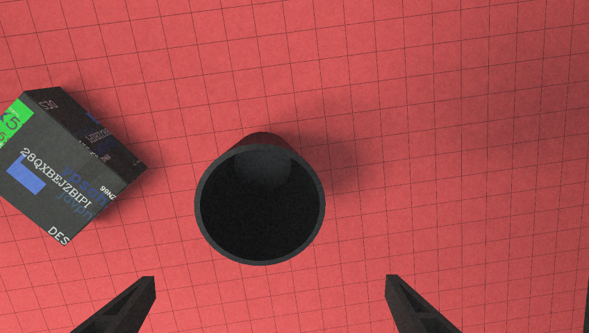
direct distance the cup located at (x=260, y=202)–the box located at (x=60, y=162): 4.9in
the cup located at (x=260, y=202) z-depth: 10.2in
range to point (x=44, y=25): 9.4in
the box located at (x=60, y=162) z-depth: 8.8in
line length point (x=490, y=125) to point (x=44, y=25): 12.2in
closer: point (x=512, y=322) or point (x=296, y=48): Point (x=296, y=48)
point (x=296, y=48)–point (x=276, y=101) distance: 1.5in
